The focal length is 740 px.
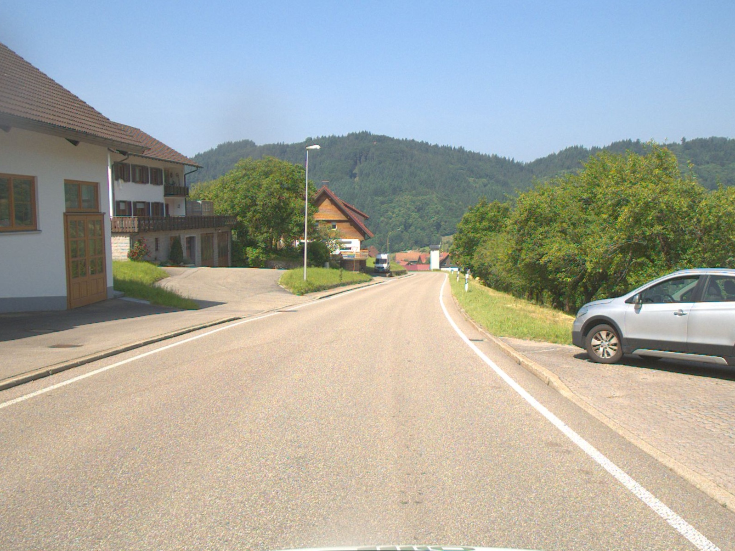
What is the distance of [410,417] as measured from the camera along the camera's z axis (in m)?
7.92

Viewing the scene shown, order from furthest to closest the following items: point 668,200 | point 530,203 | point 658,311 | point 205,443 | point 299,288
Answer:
point 299,288
point 530,203
point 668,200
point 658,311
point 205,443

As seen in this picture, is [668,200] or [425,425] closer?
[425,425]

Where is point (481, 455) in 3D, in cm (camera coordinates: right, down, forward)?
(97, 146, 629)

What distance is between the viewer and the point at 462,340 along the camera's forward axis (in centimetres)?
1648

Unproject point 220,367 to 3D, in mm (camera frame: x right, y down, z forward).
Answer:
(-2288, 1366, 11556)

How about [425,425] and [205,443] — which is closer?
[205,443]

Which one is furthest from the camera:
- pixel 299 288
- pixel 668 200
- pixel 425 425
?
pixel 299 288

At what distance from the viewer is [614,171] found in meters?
24.1

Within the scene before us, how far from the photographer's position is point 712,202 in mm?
21707

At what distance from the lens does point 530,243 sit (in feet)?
95.8

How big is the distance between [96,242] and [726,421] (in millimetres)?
21631

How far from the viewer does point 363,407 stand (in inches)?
334

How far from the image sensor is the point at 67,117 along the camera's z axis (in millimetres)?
22419

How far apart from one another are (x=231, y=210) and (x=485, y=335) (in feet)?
213

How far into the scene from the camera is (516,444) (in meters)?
6.78

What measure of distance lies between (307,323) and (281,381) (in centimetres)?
1069

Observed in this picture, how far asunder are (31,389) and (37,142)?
1364 cm

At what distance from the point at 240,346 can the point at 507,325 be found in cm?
663

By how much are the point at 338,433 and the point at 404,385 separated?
3121 millimetres

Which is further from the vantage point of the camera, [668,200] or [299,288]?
[299,288]

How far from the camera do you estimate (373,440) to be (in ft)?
22.6

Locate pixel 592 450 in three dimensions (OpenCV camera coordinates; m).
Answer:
(1.99, 1.47, 6.54)
